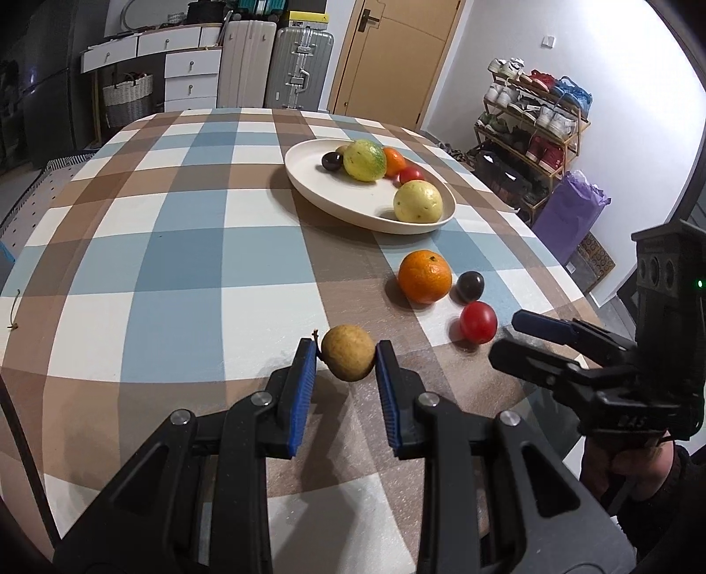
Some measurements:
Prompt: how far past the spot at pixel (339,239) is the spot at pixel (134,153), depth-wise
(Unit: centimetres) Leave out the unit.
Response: 4.2

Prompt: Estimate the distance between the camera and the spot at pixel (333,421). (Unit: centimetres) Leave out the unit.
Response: 14.6

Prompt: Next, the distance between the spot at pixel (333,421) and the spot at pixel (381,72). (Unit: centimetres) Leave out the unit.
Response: 318.1

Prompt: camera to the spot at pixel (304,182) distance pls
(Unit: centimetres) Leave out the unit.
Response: 32.1

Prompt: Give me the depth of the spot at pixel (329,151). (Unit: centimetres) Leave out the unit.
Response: 38.6

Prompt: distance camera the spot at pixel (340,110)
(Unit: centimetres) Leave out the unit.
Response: 258.8

